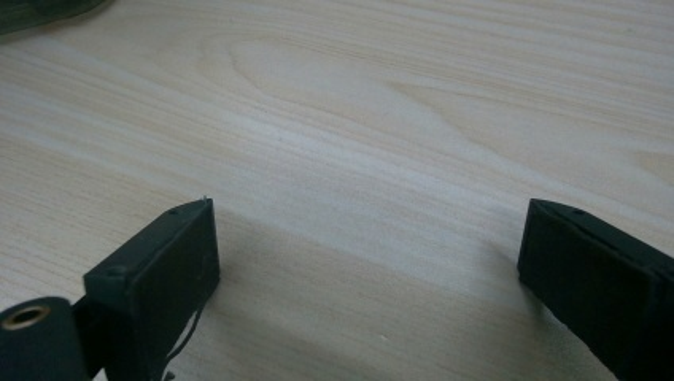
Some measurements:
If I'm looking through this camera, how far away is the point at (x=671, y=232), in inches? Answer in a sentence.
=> The z-distance from the camera to the point at (x=671, y=232) is 4.2 in.
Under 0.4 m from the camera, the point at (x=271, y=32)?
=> yes
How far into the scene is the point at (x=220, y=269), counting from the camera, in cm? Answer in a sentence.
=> In this image, the depth of the point at (x=220, y=269) is roughly 9.9 cm.
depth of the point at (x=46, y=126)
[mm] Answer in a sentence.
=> The point at (x=46, y=126) appears at a camera distance of 127 mm.
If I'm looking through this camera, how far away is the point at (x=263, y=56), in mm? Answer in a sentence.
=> The point at (x=263, y=56) has a depth from the camera of 144 mm.
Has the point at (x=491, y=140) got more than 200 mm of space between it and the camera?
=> no
